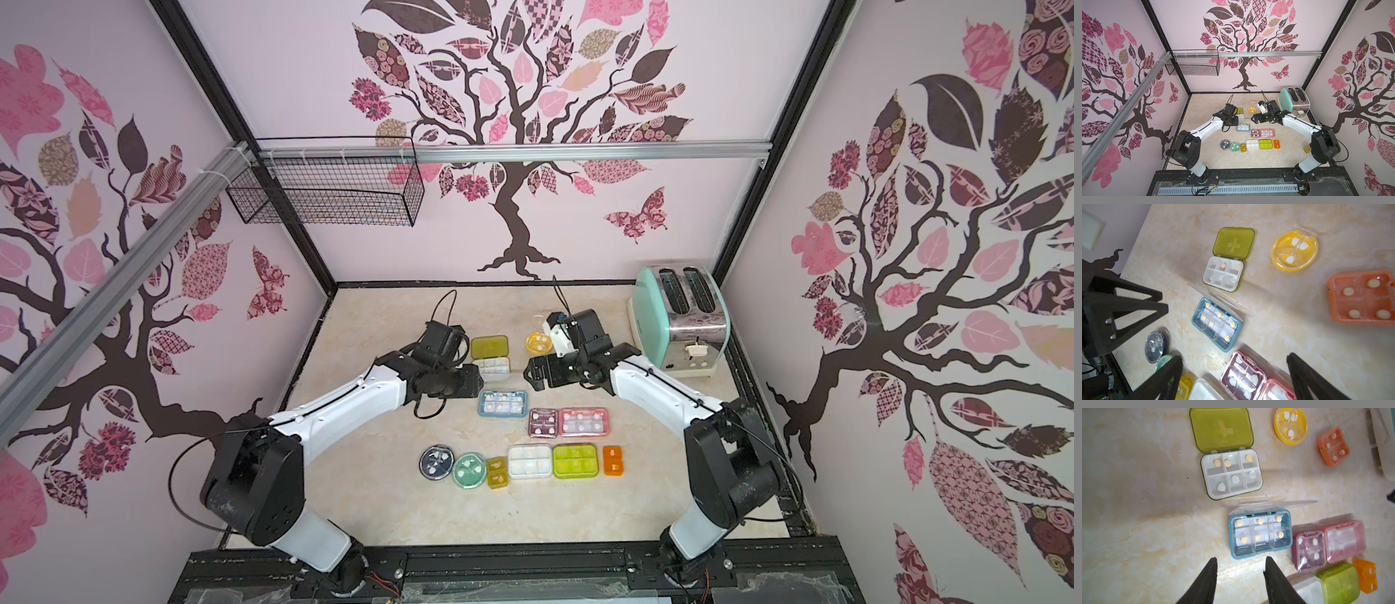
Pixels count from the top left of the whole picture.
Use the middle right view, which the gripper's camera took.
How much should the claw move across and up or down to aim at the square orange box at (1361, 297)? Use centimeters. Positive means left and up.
(-18.1, +2.0)
